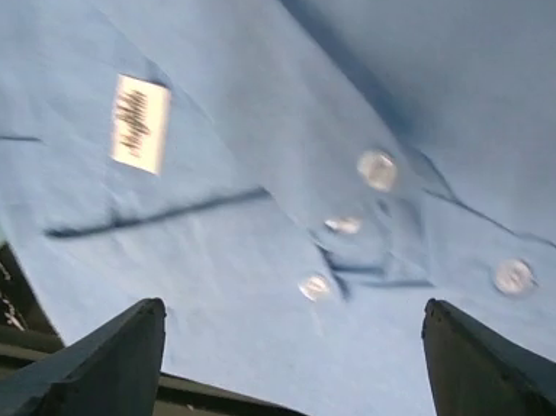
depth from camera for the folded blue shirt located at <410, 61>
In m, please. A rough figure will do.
~0.16 m
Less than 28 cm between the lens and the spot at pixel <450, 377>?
Yes
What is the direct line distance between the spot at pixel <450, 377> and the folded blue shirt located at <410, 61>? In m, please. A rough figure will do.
~0.08 m
